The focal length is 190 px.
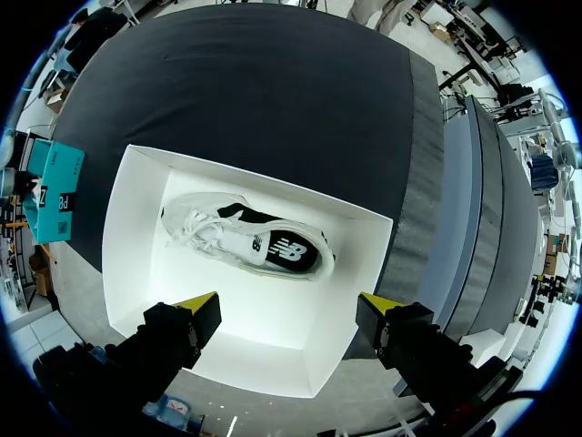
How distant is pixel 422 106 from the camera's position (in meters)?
0.361

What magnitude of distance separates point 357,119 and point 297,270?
327 mm

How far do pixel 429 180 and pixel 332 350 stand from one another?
1.390ft

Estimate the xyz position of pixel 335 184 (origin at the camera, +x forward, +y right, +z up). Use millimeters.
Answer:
(349, 85, 73)

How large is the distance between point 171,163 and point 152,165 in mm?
39

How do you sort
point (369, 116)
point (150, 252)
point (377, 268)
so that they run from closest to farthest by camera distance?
point (377, 268) < point (150, 252) < point (369, 116)

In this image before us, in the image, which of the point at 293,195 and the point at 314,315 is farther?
the point at 314,315

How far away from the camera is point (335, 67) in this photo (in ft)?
1.119

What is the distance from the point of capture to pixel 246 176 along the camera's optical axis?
0.719ft

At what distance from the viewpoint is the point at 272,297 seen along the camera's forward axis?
344mm

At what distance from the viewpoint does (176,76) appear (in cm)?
31.4

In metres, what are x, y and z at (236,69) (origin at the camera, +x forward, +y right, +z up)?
(0.326, -0.121, 0.352)

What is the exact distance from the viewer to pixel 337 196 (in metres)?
0.350

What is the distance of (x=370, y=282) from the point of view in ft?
0.716

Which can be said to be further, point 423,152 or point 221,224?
point 423,152

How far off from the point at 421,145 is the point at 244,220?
1.452 ft

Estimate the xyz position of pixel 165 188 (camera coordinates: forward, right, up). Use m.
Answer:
(0.325, -0.248, 0.069)

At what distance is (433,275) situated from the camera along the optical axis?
0.380 metres

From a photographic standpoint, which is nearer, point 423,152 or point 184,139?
point 184,139

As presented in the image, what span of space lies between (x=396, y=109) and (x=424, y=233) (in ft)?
1.002

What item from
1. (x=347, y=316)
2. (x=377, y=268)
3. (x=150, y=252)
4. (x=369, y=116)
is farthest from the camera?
(x=369, y=116)

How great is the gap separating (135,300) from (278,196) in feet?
1.197

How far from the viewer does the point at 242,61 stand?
32.5cm
